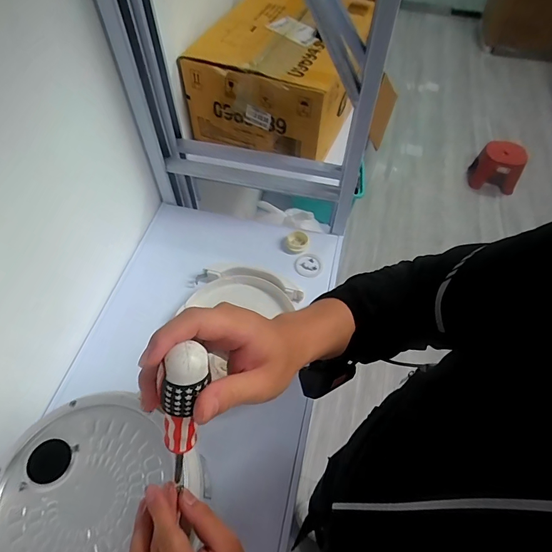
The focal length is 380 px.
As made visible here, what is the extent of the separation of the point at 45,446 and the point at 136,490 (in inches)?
4.27

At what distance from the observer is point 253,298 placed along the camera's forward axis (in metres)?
0.704

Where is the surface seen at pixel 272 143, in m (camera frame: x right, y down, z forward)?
(-0.008, -0.308, 0.878)

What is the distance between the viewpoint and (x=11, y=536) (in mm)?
346

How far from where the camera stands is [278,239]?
781 mm

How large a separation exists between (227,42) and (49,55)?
47.5cm

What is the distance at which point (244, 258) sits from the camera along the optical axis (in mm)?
756

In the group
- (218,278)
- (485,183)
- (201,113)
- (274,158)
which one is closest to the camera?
(218,278)

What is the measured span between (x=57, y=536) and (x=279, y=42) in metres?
0.918

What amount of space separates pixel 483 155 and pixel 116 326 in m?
2.331

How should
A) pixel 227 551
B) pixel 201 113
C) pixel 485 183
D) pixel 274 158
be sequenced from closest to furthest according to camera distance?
pixel 227 551 < pixel 274 158 < pixel 201 113 < pixel 485 183

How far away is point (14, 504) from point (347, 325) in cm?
36.2

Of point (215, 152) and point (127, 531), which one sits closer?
point (127, 531)

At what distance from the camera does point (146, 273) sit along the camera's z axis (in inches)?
27.60

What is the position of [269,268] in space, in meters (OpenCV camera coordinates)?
(-0.013, -0.014, 0.730)

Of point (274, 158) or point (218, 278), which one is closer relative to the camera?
point (218, 278)

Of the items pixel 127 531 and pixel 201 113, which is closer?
pixel 127 531

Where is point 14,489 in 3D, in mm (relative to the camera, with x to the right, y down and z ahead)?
(-253, 206, 366)

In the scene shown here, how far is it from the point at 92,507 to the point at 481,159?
2536 millimetres

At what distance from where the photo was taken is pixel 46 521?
1.166 ft

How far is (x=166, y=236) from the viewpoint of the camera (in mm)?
739

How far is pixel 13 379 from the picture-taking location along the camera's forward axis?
0.575 meters

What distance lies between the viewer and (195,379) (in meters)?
0.241
